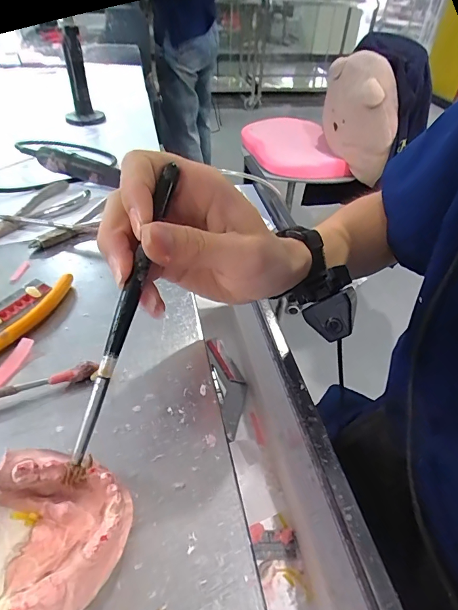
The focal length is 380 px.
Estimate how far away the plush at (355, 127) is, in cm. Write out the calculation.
Endpoints: (366, 50), (366, 185)
Actual size: about 43.6 cm
Size in pixels = 185 - 50 = 135 px
Distance from the camera = focal length * actual size / size in pixels = 380 * 43.6 / 135 = 122.7 cm
